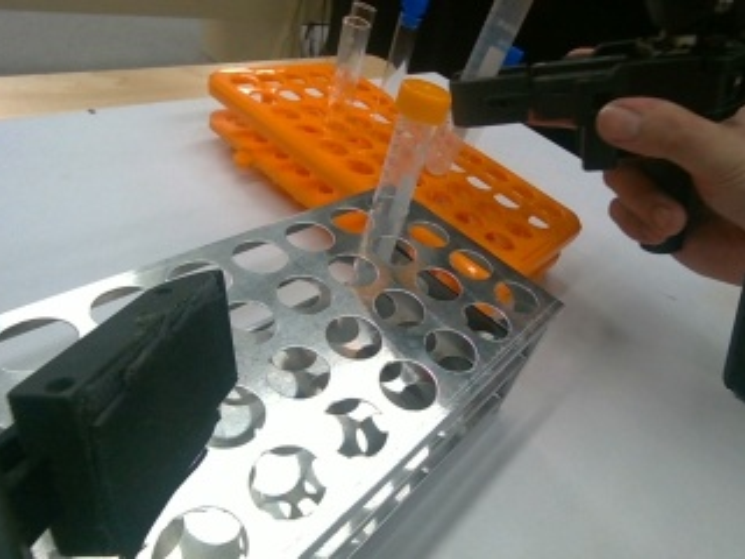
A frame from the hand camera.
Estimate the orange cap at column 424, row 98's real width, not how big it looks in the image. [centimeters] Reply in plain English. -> The width across the orange cap at column 424, row 98 works out to 2.0 cm.
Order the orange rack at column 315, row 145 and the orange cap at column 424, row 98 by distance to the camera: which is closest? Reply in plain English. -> For the orange rack at column 315, row 145 versus the orange cap at column 424, row 98, closer to the camera is the orange cap.
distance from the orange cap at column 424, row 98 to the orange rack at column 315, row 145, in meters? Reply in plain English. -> The distance separating the orange cap at column 424, row 98 and the orange rack at column 315, row 145 is roughly 0.125 m.
